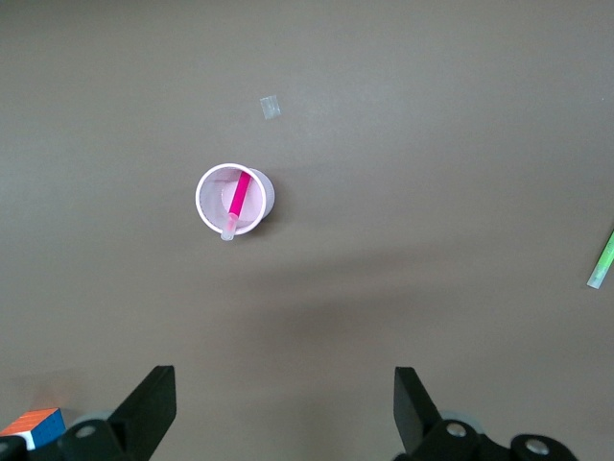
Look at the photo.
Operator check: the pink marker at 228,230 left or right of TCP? left
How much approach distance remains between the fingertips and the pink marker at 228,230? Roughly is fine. 30 centimeters
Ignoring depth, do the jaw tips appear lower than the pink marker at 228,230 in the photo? yes
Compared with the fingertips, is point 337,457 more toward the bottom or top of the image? bottom
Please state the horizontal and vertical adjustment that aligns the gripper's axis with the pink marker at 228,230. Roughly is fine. left 9 centimeters, up 4 centimeters
